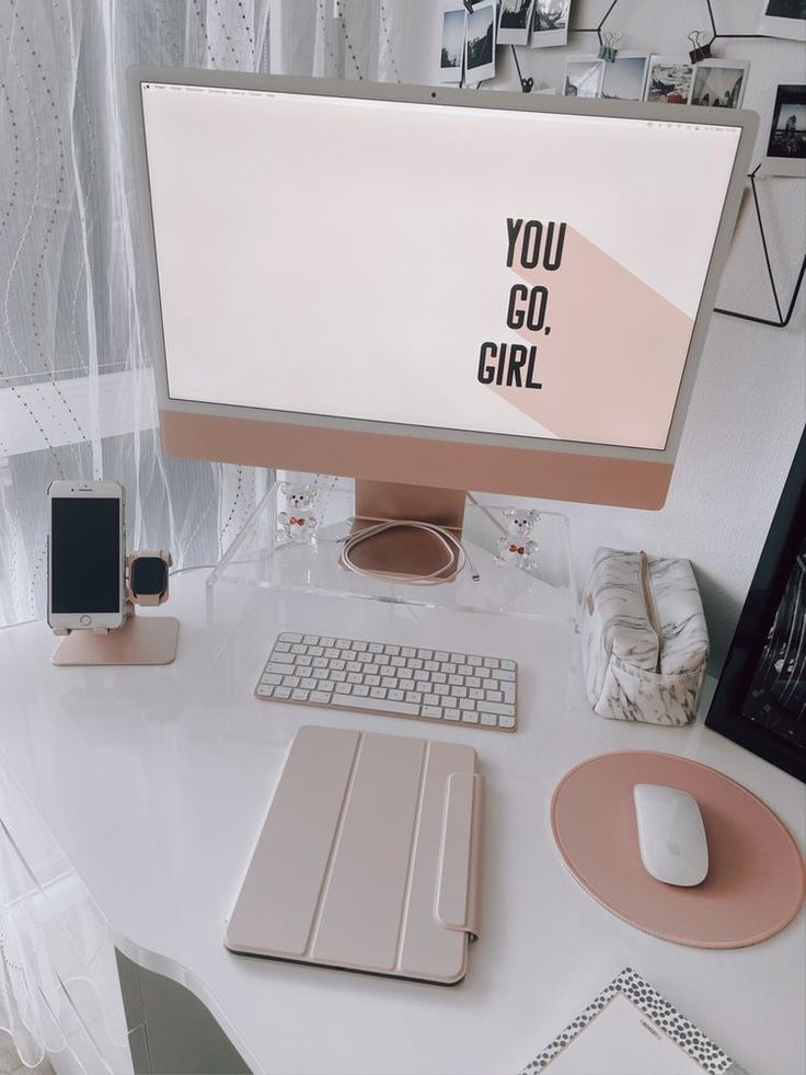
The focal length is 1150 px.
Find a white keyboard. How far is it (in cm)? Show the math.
Position in the image: (391, 679)
Opposite edges: (266, 664), (516, 695)
Apparent size = √((516 − 266)² + (695 − 664)²) = 252 px
Actual size ≈ 25.8 cm
Depth = focal length × actual size / apparent size = 1150 × 25.8 / 252 = 117.7 cm
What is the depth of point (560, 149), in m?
1.063
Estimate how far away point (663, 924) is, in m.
0.953
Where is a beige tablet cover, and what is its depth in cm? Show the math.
Position in the image: (367, 857)
Opposite edges: (299, 960), (444, 743)
Apparent size = √((444 − 299)² + (960 − 743)²) = 261 px
Actual size ≈ 22.1 cm
Depth = focal length × actual size / apparent size = 1150 × 22.1 / 261 = 97.4 cm
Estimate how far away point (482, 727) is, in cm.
113.8
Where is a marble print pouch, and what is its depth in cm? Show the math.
Position in the image: (643, 638)
Opposite edges: (632, 552), (654, 723)
Apparent size = √((654 − 632)² + (723 − 552)²) = 172 px
Actual size ≈ 17.3 cm
Depth = focal length × actual size / apparent size = 1150 × 17.3 / 172 = 115.7 cm
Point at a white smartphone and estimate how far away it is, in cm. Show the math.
Position in the image: (85, 556)
Opposite edges: (84, 629), (87, 481)
Apparent size = √((87 − 84)² + (629 − 481)²) = 148 px
Actual size ≈ 15.2 cm
Depth = focal length × actual size / apparent size = 1150 × 15.2 / 148 = 118.1 cm
